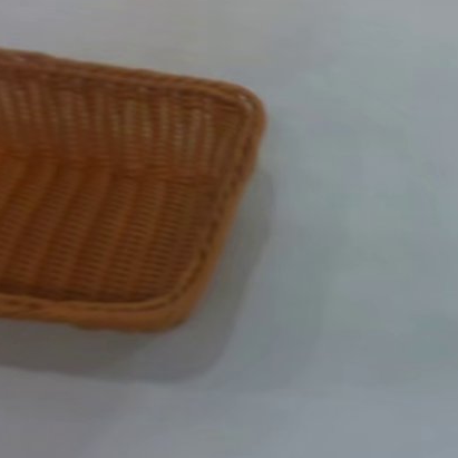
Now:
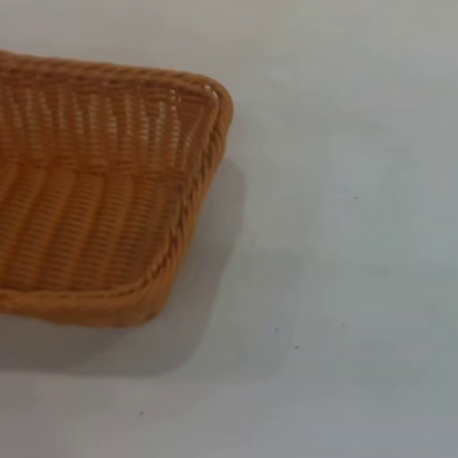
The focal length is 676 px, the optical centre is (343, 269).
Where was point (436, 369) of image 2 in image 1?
[457, 388]
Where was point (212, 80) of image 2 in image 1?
[247, 91]
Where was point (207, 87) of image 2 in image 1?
[242, 97]
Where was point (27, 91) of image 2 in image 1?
[66, 95]
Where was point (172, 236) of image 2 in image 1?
[201, 250]
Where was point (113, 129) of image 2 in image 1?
[147, 134]
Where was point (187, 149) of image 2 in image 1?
[220, 157]
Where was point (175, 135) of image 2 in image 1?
[208, 142]
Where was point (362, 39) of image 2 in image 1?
[399, 44]
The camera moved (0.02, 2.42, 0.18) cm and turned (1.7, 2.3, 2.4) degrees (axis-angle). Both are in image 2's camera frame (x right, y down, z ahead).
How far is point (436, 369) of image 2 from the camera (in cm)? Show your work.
In image 1: (457, 388)
Lens distortion: small
Corrected for the turn = (457, 388) rotated by (-1.7, -2.3, -2.4) degrees = (435, 404)
Parallax in y = 404 - 369 = 35 px
Pixels from centre = 404 - 269 = 135 px
Depth = (focal length * move down - pixels from centre * move ahead) / parallax = (676 * 2.42 - 135 * 0.18) / 35 = (1635.92 - 24.3) / 35 = 1611.62 / 35 = 46.0 cm
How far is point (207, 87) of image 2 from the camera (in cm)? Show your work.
In image 1: (242, 97)
Lens distortion: small
Corrected for the turn = (242, 97) rotated by (-1.7, -2.3, -2.4) degrees = (208, 122)
Parallax in y = 122 - 87 = 35 px
Pixels from centre = 122 - 269 = -147 px
Depth = (focal length * move down - pixels from centre * move ahead) / parallax = (676 * 2.42 - (-147) * 0.18) / 35 = (1635.92 - (-26.46)) / 35 = 1662.38 / 35 = 47.5 cm
